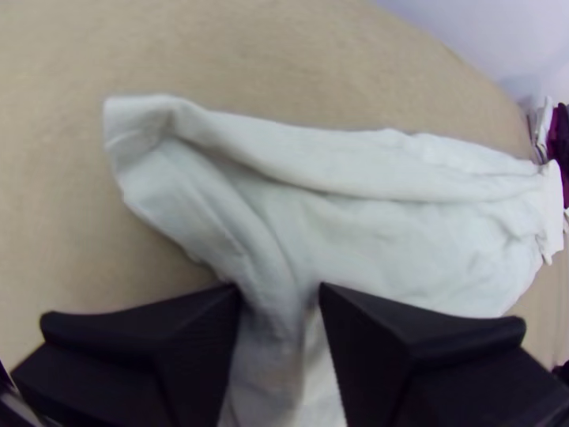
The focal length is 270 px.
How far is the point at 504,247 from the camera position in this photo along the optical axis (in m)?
0.195

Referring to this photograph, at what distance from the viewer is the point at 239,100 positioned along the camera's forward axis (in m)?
0.138

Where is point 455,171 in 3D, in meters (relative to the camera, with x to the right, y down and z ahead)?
(0.135, -0.033, 0.183)

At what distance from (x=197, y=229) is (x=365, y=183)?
0.089 meters

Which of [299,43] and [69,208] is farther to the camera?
[299,43]

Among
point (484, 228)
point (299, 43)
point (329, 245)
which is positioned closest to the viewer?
point (329, 245)

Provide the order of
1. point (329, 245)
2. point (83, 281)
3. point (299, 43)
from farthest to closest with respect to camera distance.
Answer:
point (299, 43)
point (329, 245)
point (83, 281)

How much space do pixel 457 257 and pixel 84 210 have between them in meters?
0.234

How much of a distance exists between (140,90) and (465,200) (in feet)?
0.775

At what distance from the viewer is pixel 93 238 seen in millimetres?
97

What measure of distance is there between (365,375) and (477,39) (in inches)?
21.64

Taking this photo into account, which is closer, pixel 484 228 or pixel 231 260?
pixel 231 260

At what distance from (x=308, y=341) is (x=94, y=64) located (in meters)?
0.187

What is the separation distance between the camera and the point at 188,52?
0.133 metres

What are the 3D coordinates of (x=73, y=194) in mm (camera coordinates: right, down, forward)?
(-96, -9, 97)

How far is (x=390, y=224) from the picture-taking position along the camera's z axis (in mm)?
148

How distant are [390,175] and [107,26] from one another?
203mm

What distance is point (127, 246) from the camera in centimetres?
10.3

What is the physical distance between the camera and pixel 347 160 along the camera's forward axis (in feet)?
0.464

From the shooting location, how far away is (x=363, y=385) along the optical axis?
0.062 meters

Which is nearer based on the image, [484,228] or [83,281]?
[83,281]

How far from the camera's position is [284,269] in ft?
0.374

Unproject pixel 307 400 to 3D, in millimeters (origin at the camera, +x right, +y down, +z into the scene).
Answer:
(12, 92, 111)
